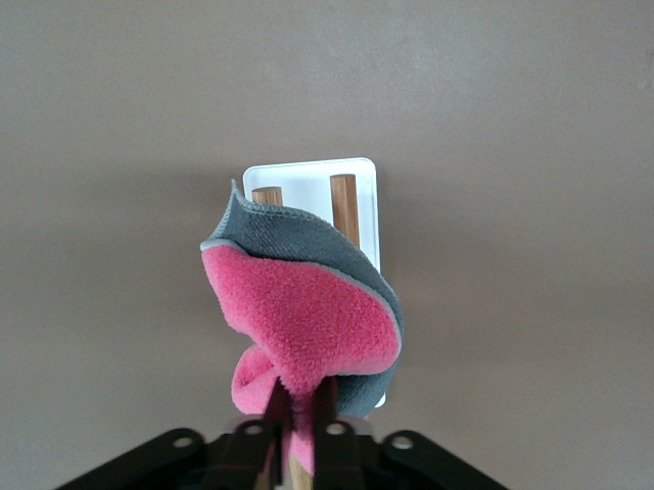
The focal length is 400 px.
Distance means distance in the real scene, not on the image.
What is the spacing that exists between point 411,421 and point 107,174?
36.0cm

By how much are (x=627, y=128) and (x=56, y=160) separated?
17.89 inches

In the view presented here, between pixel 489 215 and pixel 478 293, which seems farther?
pixel 478 293

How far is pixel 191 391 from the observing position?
1.253ft

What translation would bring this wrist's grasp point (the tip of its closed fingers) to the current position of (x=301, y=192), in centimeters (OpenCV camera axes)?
(-1.2, -10.8, 15.4)

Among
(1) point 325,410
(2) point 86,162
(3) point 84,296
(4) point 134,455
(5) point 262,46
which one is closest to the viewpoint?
(4) point 134,455

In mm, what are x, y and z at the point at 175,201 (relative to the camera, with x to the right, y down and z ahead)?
(-127, -39, 323)

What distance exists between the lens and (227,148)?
0.311 metres

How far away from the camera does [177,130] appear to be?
305 mm

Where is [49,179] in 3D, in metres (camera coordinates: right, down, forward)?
(-0.225, -0.056, 0.315)

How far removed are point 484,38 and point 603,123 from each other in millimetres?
119

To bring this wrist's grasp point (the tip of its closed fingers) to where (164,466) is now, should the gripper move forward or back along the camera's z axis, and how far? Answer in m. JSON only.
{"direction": "back", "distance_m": 0.065}

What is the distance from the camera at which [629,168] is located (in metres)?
0.323

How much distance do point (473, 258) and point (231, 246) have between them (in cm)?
24.7

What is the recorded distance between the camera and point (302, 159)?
0.315 metres

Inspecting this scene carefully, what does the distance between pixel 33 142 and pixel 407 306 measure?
0.334 m

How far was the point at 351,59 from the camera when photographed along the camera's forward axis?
29.3 centimetres

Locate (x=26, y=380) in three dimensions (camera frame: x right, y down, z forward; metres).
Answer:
(-0.289, 0.125, 0.374)

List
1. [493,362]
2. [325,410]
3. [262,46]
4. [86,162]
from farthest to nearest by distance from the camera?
[493,362]
[86,162]
[262,46]
[325,410]

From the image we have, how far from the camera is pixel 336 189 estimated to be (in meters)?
0.221

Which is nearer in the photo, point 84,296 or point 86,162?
point 86,162

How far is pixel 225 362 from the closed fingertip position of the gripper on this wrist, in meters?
0.231

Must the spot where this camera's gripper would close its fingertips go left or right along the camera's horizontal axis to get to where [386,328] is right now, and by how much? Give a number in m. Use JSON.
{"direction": "right", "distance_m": 0.034}

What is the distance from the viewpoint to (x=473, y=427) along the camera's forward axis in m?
0.403

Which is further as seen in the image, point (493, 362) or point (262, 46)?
point (493, 362)

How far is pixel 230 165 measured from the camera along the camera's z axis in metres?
0.315

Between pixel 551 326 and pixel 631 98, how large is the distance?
7.93 inches
